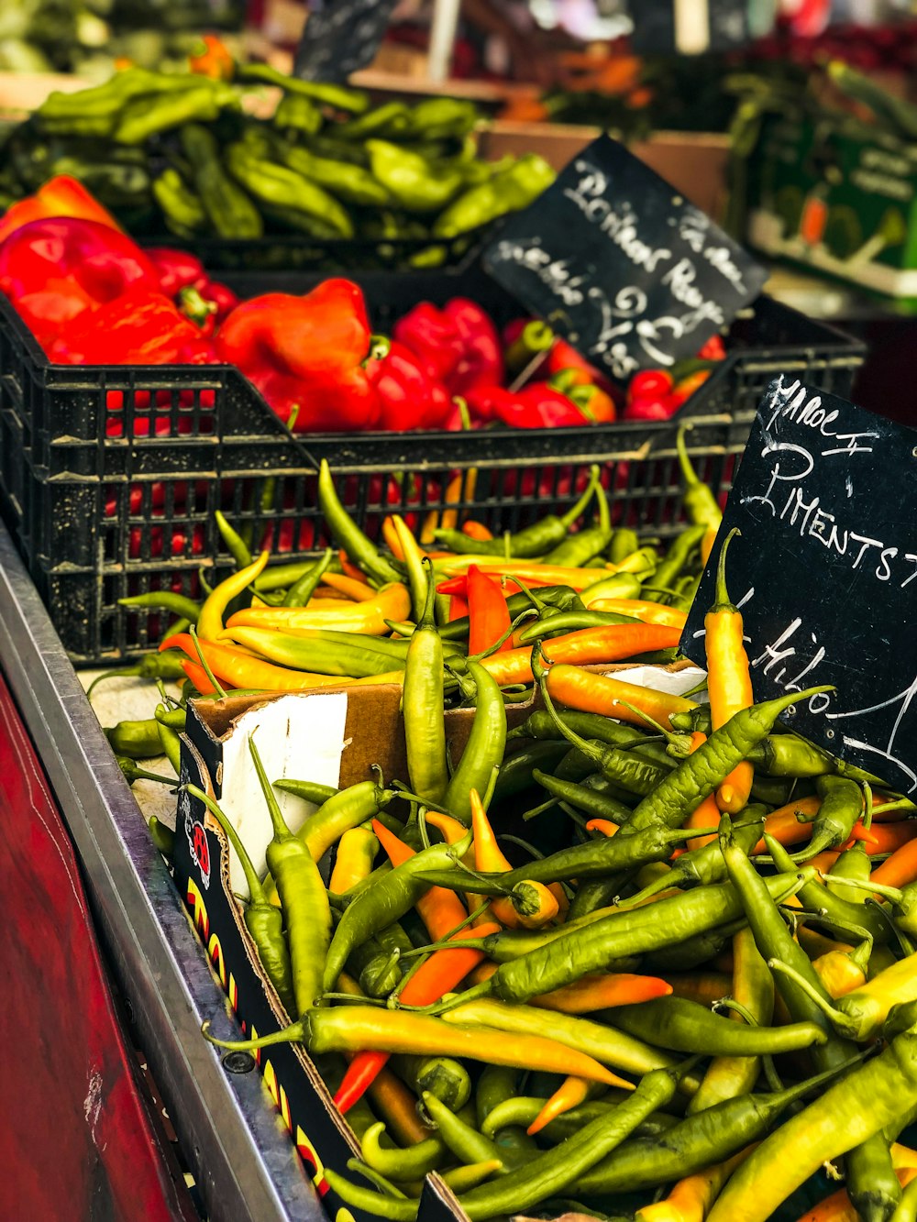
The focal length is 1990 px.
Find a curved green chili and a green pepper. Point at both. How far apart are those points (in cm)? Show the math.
Curved green chili: pixel (259, 912), depth: about 76.5 cm
Green pepper: pixel (286, 190), depth: about 135.6 cm
Difference in the image plane: about 40.4 cm
Depth difference = 135.6 - 76.5 = 59.1 cm
Straight-line distance = sqrt(difference in the image plane^2 + depth difference^2) = sqrt(40.4^2 + 59.1^2) = 71.6 cm
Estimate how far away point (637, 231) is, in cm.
117.3
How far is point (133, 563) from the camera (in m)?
0.977
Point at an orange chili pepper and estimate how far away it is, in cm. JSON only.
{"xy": [729, 678], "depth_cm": 80.5}
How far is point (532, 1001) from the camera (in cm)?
73.5
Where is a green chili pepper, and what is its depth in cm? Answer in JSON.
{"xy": [623, 940], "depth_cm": 71.5}
